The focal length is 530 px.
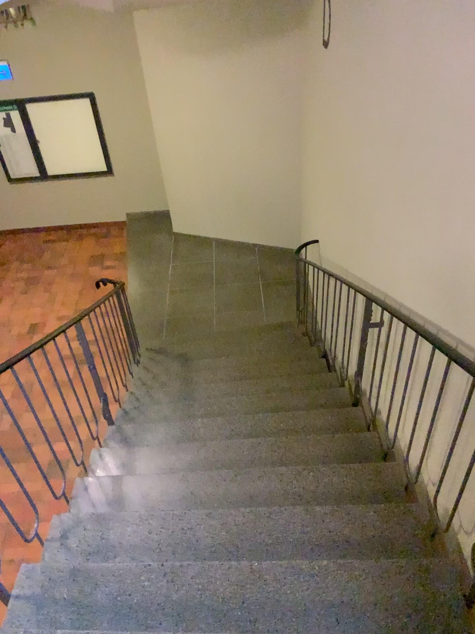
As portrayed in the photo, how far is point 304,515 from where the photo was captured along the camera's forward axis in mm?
2293

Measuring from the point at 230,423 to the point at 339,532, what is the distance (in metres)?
1.23

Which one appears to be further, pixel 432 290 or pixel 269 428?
pixel 269 428

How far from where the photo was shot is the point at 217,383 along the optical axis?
404 cm

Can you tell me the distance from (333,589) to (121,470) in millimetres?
1332

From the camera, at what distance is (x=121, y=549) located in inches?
83.7

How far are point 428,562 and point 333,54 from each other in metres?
3.42

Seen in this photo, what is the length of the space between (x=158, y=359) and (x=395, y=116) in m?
3.03

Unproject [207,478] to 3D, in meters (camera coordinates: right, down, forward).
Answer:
(-0.14, 0.84, 2.64)

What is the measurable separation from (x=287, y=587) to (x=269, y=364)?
8.44 ft

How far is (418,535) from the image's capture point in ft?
6.80

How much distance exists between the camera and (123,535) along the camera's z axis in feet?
7.29

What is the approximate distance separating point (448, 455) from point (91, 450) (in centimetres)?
189

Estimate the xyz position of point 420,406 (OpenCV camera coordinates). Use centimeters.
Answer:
(81, 42, 231)

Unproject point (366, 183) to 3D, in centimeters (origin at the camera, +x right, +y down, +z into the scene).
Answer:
(79, -77, 319)

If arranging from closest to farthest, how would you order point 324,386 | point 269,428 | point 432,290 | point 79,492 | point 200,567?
point 200,567 < point 432,290 < point 79,492 < point 269,428 < point 324,386

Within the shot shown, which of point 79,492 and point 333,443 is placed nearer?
point 79,492

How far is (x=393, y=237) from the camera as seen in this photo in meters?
2.66

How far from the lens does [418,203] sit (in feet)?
7.47

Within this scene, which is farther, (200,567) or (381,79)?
(381,79)

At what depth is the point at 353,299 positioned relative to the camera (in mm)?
3535

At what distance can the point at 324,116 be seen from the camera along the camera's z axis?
4.39 meters

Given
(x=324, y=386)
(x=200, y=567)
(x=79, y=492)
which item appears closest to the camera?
(x=200, y=567)
